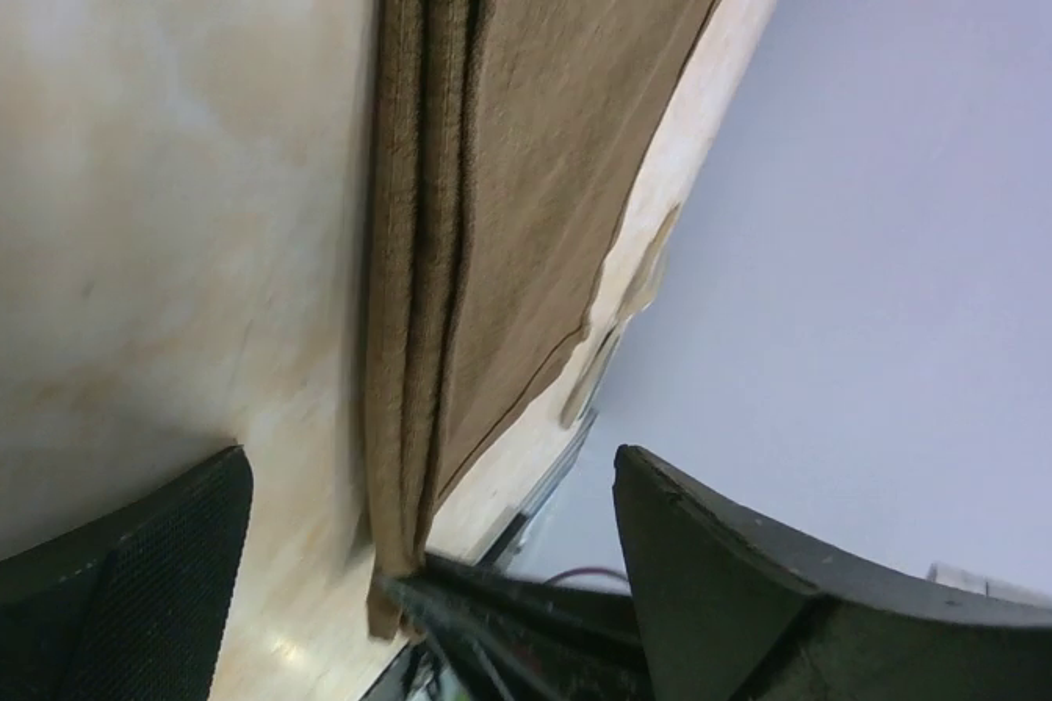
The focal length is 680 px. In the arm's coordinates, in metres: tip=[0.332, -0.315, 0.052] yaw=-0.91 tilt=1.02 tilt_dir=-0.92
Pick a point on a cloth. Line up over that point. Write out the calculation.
Cloth: at (523, 85)
Spot straight below the gripper: (297, 393)
Error right in the image ≈ 0.104 m
Error up in the image ≈ 0.032 m
Image right, in the arm's axes = (cos(yaw), sin(yaw)) = (cos(-0.91), sin(-0.91)) = (0.614, -0.790)
Image up, in the arm's axes = (-sin(yaw), cos(yaw)) = (0.790, 0.614)
Move = error right × image right + error up × image up = 0.104 × (0.614, -0.790) + 0.032 × (0.790, 0.614) = (0.089, -0.063) m
New position = tip + move = (0.332, -0.315) + (0.089, -0.063) = (0.421, -0.378) m
Length of the move = √(0.089² + (-0.063)²) = 0.109 m
Already lined up (within 0.02 m)? 0.109 ≥ 0.02, so no
